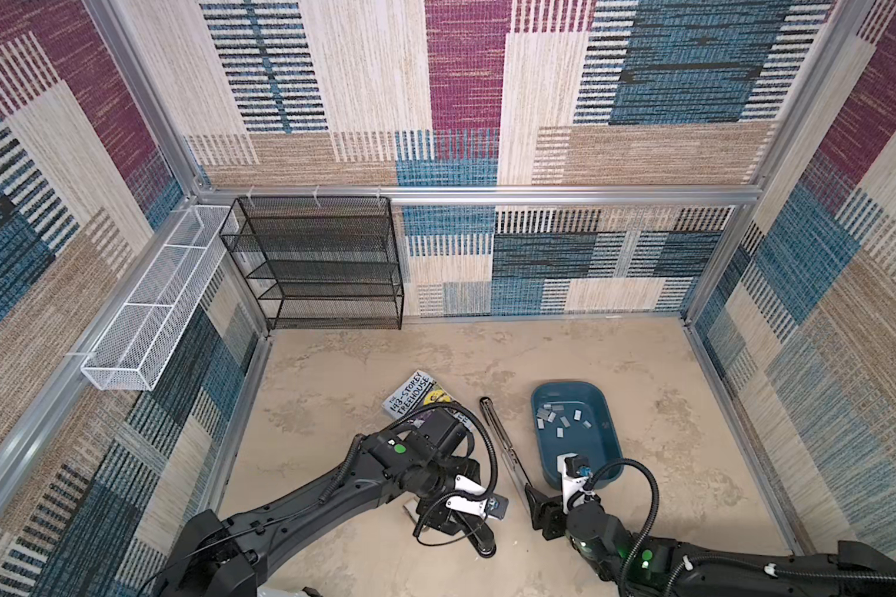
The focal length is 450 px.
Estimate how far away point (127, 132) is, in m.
0.78
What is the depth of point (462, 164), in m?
0.93
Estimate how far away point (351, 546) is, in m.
0.86
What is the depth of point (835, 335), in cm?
79.4
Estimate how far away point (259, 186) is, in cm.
95.3
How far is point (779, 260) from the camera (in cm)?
92.6
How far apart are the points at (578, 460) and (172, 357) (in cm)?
67.0
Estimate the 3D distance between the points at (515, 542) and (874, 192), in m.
0.84
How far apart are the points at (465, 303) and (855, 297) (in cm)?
81.5
